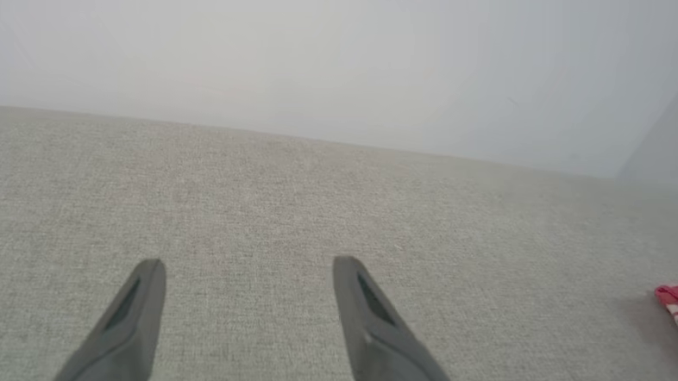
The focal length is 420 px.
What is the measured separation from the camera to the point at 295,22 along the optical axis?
0.508m

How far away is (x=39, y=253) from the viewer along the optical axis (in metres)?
0.188

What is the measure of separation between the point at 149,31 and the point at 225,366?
1.418 ft

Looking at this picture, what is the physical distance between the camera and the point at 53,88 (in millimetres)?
465

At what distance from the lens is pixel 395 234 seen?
10.24 inches

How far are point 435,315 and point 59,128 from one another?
0.965ft

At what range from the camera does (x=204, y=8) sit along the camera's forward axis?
0.469 m

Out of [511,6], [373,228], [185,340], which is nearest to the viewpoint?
[185,340]

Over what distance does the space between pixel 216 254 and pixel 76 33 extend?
0.393 meters

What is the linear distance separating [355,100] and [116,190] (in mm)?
400

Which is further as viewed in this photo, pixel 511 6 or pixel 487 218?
pixel 511 6

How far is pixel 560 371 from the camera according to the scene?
211mm

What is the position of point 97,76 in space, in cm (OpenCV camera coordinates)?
(-29.6, -14.3, 47.4)

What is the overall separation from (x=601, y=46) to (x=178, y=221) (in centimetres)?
64.4

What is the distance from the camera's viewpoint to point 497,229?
0.941 feet

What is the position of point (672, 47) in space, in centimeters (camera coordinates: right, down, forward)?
(46.4, -20.1, 67.8)

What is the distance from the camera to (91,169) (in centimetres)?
25.6

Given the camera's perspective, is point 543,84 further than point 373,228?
Yes

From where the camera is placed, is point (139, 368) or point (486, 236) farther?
point (486, 236)

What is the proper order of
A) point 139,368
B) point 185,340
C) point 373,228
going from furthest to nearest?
point 373,228 > point 185,340 > point 139,368

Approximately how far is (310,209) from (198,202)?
6.9cm

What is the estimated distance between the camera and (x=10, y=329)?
15.2 cm

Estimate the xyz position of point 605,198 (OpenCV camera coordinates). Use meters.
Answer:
(0.199, 0.006, 0.361)
